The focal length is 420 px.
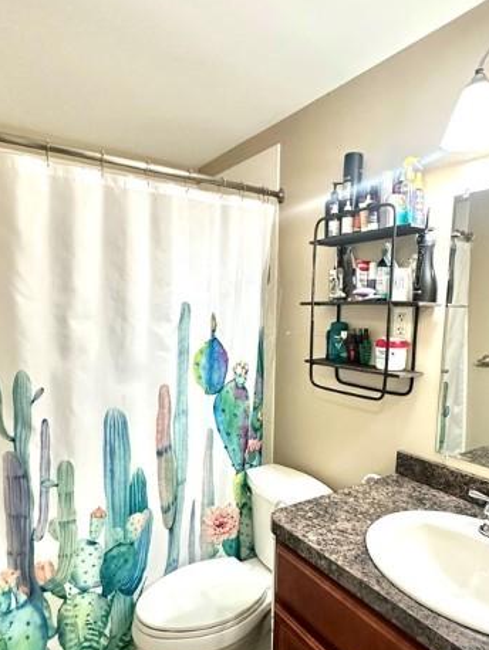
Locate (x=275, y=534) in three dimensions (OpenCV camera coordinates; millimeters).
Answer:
(79, 536, 1010)

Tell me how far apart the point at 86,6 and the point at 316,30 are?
649 millimetres

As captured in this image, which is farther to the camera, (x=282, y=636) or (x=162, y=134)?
(x=162, y=134)

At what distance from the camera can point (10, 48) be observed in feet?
5.02

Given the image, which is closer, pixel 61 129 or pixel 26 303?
pixel 26 303

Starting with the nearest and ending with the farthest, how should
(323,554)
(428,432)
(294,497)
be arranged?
(323,554) → (428,432) → (294,497)

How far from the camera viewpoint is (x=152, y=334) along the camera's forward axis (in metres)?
1.58

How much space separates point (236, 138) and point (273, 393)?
1.25 meters

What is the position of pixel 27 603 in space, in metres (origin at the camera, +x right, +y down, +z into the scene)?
(-0.72, 0.94, 1.35)

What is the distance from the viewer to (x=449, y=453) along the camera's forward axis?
3.96 feet

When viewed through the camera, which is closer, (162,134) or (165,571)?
(165,571)

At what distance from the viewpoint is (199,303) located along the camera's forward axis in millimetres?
1686

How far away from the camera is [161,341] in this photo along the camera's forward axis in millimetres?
1598

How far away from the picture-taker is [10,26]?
142 cm

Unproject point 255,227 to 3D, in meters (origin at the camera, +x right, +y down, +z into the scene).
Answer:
(0.05, -0.39, 1.83)

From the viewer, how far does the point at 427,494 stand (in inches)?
46.0

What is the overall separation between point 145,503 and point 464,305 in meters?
1.29

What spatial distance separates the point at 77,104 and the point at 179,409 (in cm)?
131

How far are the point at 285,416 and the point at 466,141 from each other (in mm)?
1233

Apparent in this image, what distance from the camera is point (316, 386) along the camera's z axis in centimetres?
170

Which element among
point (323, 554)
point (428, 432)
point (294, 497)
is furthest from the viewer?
point (294, 497)

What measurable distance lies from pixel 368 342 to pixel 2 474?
1276 millimetres

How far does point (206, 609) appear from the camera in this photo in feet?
4.26
